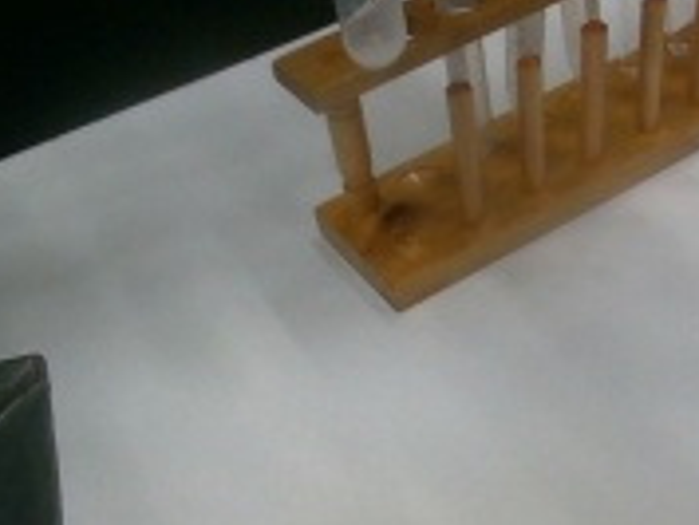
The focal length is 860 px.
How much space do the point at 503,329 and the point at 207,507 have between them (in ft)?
0.41

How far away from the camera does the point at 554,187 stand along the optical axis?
0.35 metres

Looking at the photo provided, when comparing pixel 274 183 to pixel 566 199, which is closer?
pixel 566 199

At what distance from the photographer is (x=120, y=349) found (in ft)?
1.15

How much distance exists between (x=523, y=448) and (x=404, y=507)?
43 millimetres

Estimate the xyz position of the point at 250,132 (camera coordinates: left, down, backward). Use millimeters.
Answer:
(52, -67, -463)

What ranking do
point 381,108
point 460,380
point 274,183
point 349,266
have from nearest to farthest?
point 460,380, point 349,266, point 274,183, point 381,108

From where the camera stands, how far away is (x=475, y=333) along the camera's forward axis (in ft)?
1.04

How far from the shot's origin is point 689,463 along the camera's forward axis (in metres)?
0.26

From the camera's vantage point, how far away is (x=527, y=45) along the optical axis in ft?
1.15

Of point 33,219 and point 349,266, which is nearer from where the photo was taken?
point 349,266

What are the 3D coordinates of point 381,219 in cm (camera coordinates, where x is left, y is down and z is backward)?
(-1.3, -1.7, -35.8)

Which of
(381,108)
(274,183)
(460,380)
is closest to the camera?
(460,380)

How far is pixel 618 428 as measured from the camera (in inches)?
10.72

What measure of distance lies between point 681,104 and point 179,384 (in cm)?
24.4

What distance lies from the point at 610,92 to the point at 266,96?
191 mm

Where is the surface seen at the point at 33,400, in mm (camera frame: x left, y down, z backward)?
(29, 13, -78)

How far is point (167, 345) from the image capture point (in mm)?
346

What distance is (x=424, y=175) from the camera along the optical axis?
0.38m

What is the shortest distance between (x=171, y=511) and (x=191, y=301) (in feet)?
0.35

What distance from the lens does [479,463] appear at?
0.27m

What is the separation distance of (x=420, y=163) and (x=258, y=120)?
0.12 m

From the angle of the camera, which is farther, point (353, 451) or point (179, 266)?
point (179, 266)
